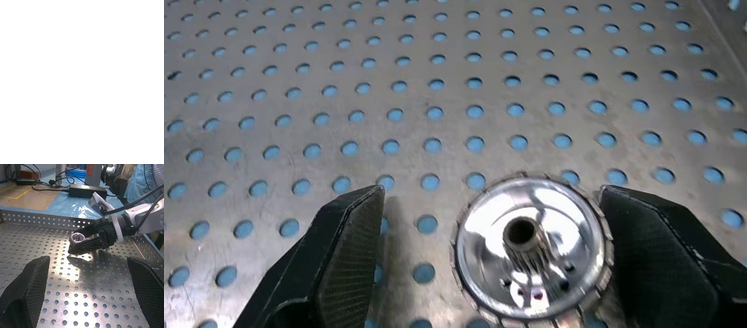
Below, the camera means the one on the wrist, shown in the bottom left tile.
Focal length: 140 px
Distance of the spot at (53, 263) from the lens? approximately 26.2 centimetres
The steel tray at (14, 254) or the spot at (132, 275): which one is farther away from the camera? the steel tray at (14, 254)
I wonder if the spot at (94, 205) is further away from the camera than the spot at (48, 265). Return a boolean. true
Farther one, the spot at (6, 225) or the spot at (116, 261)? the spot at (6, 225)
At what distance from the camera does the spot at (4, 242) appear? approximately 29.7 centimetres
How far is the steel tray at (14, 254) away from the spot at (94, 205)? approximately 20.0 centimetres
